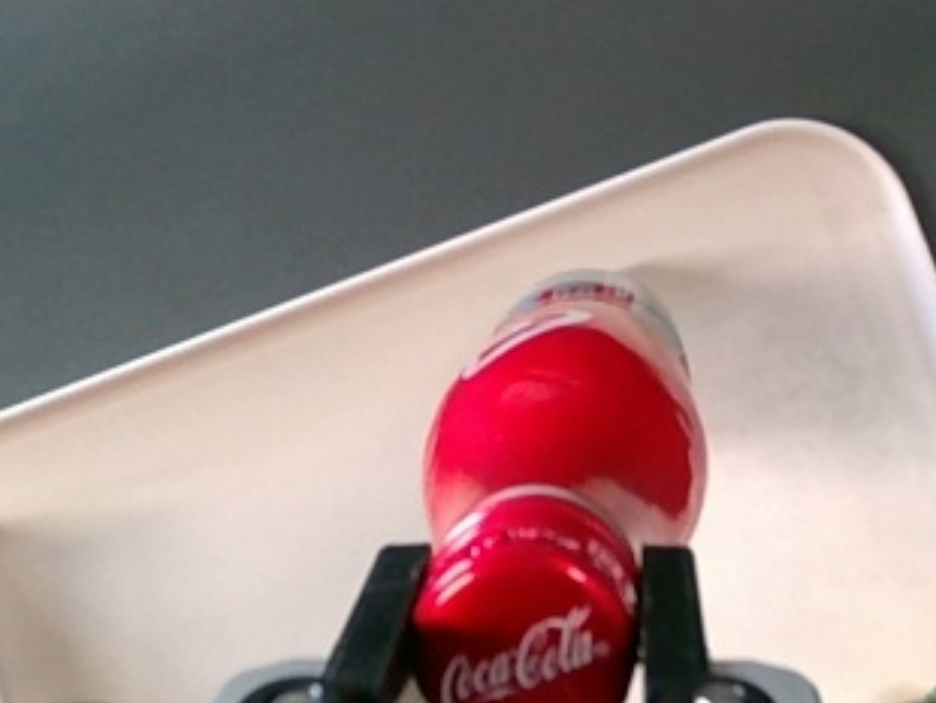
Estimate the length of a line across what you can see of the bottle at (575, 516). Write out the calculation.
Real size: about 4.4 cm
Edge pixels: (427, 508), (692, 524)
Size in pixels = sqrt((692 - 427)^2 + (524 - 508)^2) = 265 px
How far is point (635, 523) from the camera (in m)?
0.176
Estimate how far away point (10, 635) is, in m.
0.359
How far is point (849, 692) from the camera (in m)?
0.330
